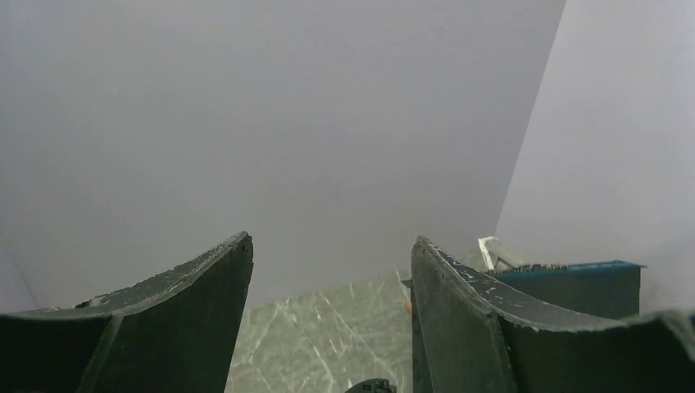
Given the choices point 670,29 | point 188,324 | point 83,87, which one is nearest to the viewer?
point 188,324

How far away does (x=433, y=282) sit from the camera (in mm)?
112

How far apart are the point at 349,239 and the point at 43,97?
0.675 m

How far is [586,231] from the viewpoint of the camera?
2.883ft

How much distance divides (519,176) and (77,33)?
1.068 meters

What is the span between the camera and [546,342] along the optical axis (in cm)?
5.0

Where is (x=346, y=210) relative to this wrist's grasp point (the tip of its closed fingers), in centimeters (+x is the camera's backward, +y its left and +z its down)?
(-74.0, -0.5, 1.3)

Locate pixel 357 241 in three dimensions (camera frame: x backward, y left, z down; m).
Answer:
(-0.948, -0.030, 0.113)

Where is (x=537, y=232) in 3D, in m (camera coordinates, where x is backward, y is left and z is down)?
(-1.012, -0.549, 0.098)

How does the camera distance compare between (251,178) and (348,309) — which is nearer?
(251,178)

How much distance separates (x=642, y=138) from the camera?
742 millimetres

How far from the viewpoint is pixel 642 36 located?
72.0cm

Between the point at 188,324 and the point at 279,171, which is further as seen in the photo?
the point at 279,171

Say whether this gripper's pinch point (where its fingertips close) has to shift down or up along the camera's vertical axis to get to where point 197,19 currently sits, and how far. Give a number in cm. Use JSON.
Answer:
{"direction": "up", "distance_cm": 31.7}

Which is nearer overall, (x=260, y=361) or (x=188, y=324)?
(x=188, y=324)

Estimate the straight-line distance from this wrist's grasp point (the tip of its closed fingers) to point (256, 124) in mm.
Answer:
606

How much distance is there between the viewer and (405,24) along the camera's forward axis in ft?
2.389

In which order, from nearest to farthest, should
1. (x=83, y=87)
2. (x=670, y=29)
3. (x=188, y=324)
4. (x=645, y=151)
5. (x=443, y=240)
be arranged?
(x=188, y=324), (x=83, y=87), (x=670, y=29), (x=645, y=151), (x=443, y=240)

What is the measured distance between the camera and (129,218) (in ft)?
2.265

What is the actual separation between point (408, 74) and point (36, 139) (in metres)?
0.704

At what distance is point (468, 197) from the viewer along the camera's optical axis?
1043 mm

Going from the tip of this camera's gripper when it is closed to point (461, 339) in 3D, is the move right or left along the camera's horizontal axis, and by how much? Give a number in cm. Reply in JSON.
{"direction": "right", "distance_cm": 3.4}

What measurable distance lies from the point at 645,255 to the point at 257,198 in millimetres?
859

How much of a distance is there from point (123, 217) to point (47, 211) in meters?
0.117

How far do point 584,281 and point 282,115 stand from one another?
0.653 meters

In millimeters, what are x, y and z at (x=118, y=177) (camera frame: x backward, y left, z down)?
(-649, 422, -40)

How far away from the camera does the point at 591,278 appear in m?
0.640
